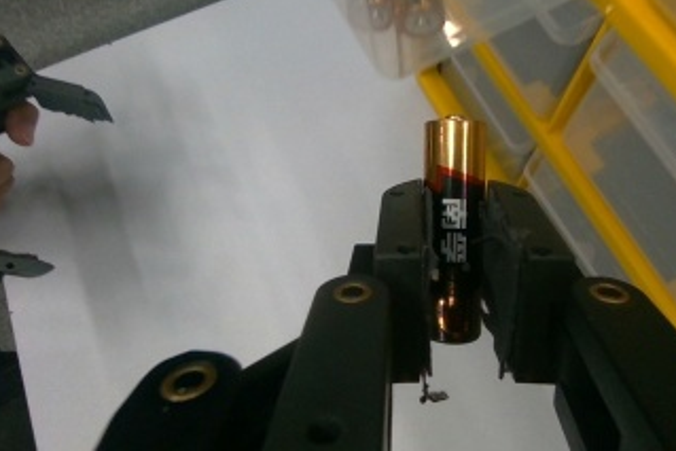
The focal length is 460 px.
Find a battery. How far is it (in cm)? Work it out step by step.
Position in the image: (454, 134)
Edge pixels: (454, 117), (454, 341)
Span in the image = 341 - 117 = 224 px
True span ≈ 4.5 cm
Depth = focal length × true span / span in the image = 460 × 4.5 / 224 = 9.2 cm
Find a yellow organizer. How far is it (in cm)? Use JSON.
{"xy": [662, 102], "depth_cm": 15.2}
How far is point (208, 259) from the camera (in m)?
0.340
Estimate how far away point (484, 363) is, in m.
0.311
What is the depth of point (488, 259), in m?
0.088
